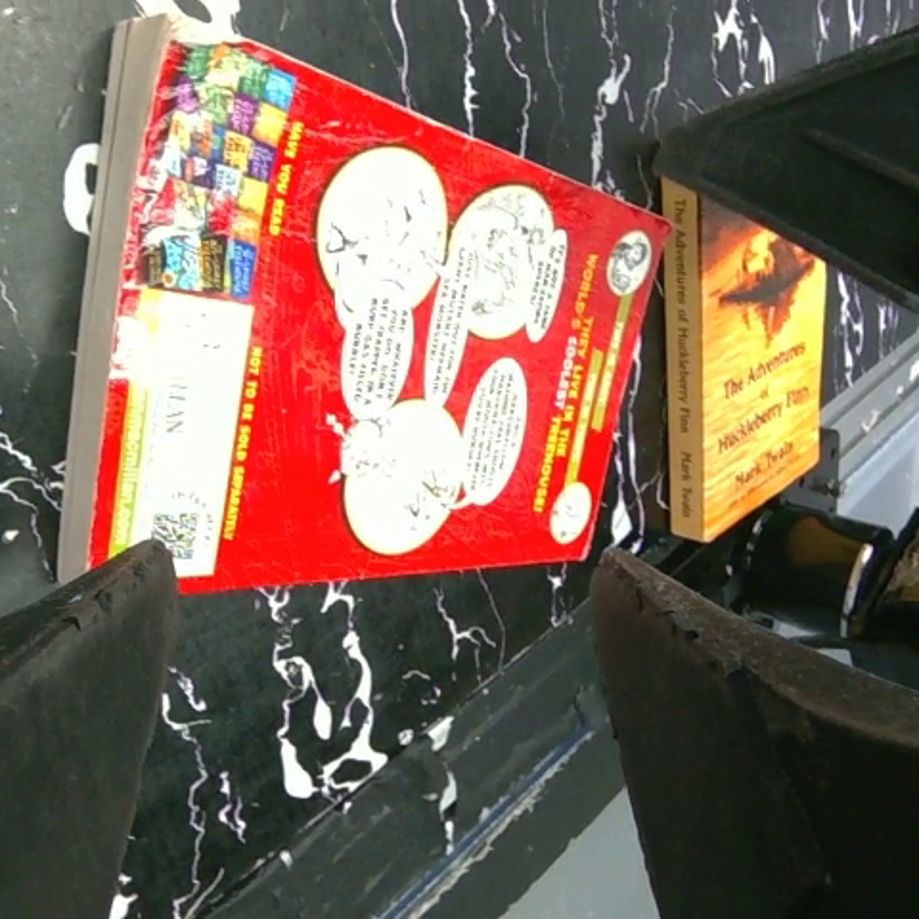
If I'm looking into the lens and want the red book located at (x=370, y=288) moved next to the orange book located at (x=743, y=278), do I move it to my right or left?
Answer: left
Would shifting the gripper slightly leftward, as seen by the camera, bring it nearer to the orange book located at (x=743, y=278)?
Answer: no
